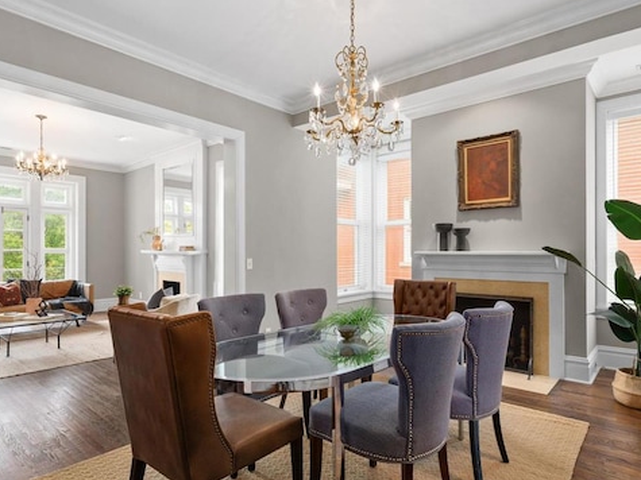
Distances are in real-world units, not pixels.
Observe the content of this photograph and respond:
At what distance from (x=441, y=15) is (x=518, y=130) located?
5.44ft

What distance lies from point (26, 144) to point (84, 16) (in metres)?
4.84

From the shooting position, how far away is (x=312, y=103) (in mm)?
4749

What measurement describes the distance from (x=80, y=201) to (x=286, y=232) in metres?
5.45

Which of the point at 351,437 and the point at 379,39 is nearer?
the point at 351,437

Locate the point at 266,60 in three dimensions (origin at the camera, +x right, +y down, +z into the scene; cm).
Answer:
(-49, -164, 384)

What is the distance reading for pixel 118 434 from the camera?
2849 mm

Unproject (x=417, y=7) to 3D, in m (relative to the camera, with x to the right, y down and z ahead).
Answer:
(0.70, -1.67, 3.01)

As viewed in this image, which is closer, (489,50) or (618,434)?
(618,434)

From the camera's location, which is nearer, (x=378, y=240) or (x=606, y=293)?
(x=606, y=293)

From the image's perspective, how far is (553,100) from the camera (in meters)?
4.00

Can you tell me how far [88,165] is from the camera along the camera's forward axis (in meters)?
8.34

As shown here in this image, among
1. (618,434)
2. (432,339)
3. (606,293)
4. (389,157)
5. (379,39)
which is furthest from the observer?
(389,157)

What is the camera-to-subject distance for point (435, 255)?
4656mm

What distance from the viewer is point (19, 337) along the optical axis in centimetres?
592

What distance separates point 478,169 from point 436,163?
1.65 feet

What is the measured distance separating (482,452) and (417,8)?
10.0 ft

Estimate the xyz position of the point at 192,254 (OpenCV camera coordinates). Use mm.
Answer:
(-1906, 217, 6182)

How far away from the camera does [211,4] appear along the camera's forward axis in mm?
3003

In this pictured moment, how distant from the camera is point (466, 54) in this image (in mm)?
3611

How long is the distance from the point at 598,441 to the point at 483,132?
3065mm

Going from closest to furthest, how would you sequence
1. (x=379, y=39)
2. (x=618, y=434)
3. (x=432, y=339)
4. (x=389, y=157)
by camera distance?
(x=432, y=339) < (x=618, y=434) < (x=379, y=39) < (x=389, y=157)

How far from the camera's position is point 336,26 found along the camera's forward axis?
128 inches
